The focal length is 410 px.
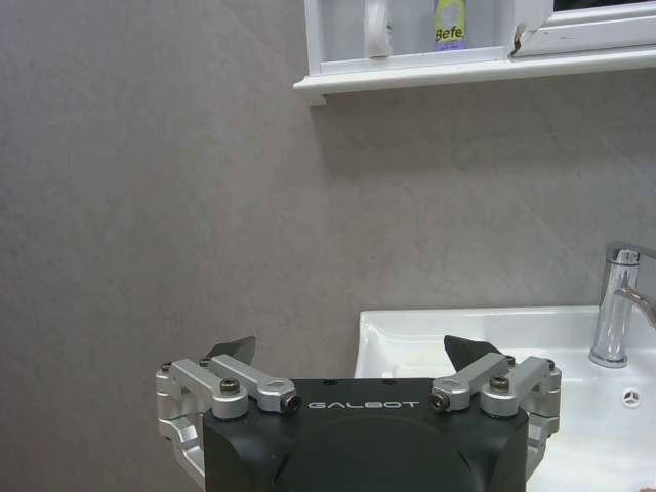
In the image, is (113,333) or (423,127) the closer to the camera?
(423,127)

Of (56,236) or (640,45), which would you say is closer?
(640,45)

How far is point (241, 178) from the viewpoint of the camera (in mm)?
721

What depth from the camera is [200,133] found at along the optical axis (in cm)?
71.3

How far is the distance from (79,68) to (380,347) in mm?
728

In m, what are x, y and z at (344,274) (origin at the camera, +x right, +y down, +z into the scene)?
(0.027, 0.040, 0.734)

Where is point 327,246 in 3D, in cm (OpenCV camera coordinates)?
(-0.4, -1.0, 72.7)

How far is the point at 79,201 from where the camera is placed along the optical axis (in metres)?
0.766

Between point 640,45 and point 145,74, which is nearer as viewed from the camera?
point 640,45

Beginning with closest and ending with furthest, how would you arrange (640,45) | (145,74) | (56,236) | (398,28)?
(640,45) < (398,28) < (145,74) < (56,236)

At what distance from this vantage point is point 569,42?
516mm

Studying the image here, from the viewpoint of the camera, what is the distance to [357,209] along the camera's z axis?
27.83 inches

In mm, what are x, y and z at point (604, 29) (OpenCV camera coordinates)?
(350, -285, 509)

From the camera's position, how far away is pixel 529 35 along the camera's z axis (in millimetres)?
519

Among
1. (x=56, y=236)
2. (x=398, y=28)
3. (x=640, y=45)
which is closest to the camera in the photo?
(x=640, y=45)

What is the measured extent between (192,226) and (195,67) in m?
0.279

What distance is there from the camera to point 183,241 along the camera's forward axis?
759mm

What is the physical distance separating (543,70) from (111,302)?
84.8cm

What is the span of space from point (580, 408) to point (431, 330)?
24.4 cm

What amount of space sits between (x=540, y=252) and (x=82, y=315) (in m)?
0.888

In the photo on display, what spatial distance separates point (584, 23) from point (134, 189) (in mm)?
752

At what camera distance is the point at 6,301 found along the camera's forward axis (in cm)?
83.2

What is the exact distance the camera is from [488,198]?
2.219ft
